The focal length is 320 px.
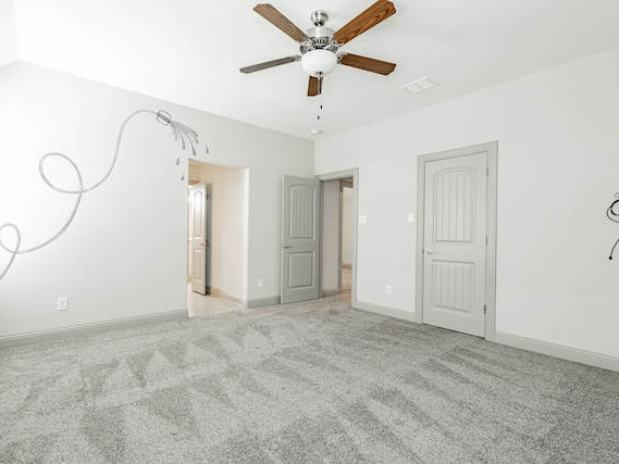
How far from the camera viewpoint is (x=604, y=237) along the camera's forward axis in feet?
9.44

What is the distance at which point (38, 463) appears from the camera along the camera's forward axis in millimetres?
1507

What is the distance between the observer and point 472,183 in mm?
3726

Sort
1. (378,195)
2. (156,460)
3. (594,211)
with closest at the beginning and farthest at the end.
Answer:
1. (156,460)
2. (594,211)
3. (378,195)

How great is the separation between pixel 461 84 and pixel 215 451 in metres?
3.93

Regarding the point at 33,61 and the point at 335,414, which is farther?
the point at 33,61

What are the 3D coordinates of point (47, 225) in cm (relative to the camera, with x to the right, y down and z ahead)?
(-265, -6, 310)

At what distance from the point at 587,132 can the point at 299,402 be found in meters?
3.41

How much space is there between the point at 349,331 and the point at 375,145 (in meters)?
2.68

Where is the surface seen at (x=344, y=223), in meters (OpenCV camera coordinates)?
(1.14, -0.29, 10.64)

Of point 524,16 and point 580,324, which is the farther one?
point 580,324

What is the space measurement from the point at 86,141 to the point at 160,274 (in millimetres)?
1681

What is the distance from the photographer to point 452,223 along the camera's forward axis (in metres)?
3.88

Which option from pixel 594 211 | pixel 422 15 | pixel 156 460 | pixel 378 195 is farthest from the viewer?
pixel 378 195

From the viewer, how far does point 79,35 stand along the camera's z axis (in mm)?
2590

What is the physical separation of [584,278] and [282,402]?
114 inches

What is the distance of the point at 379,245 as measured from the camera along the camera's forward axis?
4.63 metres

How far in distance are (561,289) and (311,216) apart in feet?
11.0

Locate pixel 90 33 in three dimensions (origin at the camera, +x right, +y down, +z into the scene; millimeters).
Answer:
(-1813, -1647, 2561)

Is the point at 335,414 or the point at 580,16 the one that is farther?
the point at 580,16

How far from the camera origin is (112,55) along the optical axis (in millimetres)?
2892

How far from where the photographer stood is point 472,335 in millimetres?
3665

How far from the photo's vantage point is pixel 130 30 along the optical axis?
2529 mm
